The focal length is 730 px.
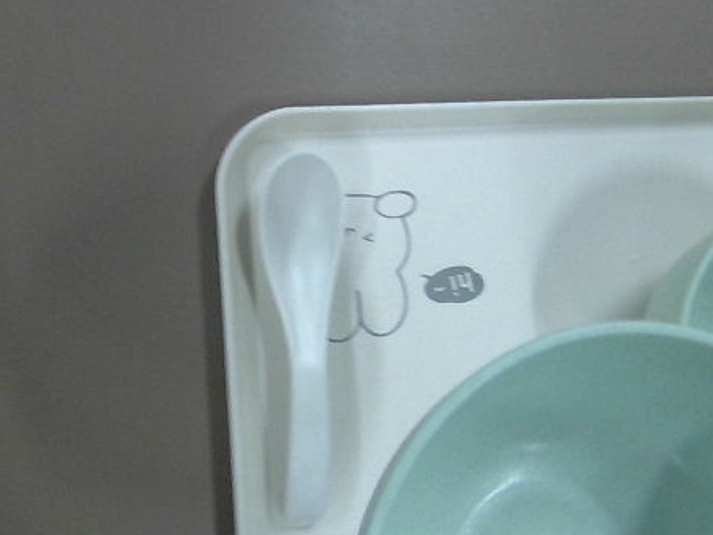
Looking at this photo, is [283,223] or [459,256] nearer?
[283,223]

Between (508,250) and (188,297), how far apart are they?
0.490 ft

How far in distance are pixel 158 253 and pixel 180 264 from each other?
0.010 m

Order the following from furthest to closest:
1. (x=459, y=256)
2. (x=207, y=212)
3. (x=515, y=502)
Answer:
(x=459, y=256)
(x=207, y=212)
(x=515, y=502)

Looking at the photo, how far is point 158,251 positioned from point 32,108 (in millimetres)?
77

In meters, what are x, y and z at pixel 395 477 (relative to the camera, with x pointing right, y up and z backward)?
(0.009, -0.050, -0.177)

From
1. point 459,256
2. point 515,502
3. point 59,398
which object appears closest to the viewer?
point 515,502

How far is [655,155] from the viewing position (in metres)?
0.380

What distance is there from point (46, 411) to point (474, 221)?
20.1 cm

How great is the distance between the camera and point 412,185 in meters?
0.336

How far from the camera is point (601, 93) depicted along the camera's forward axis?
37.7cm

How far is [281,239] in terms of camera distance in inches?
11.83

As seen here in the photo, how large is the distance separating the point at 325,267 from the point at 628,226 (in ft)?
0.524

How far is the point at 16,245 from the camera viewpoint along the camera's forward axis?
27.9 cm

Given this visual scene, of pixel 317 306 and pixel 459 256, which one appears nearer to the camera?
pixel 317 306

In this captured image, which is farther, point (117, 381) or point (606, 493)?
point (117, 381)

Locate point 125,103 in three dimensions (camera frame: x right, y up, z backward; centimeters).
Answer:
(-9.7, 6.9, -29.9)

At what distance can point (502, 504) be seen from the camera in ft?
0.696

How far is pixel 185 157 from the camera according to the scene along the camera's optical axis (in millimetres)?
305

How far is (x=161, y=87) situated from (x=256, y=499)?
176mm

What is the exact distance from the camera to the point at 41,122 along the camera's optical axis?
11.32 inches

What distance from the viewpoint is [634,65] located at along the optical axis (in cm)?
38.5

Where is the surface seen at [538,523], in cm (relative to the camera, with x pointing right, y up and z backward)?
(5.1, -7.2, -21.3)
